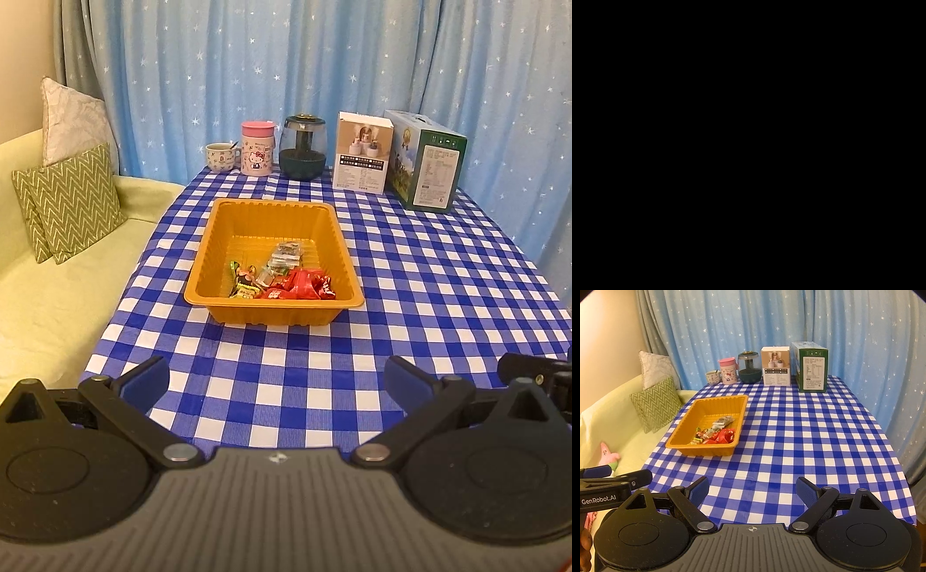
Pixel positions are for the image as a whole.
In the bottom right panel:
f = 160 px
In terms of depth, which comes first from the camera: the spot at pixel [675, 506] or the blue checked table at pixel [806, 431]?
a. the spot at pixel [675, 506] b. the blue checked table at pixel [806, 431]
a.
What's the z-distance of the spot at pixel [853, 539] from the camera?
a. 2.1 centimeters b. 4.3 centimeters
b.
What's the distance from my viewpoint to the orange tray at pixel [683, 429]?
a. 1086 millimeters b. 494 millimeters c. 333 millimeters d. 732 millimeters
b.
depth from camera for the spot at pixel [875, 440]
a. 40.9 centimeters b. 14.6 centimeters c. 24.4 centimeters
a.
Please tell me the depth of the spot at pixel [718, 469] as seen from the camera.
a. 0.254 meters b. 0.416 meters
b.
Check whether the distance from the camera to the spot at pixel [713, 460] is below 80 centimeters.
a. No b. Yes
b.
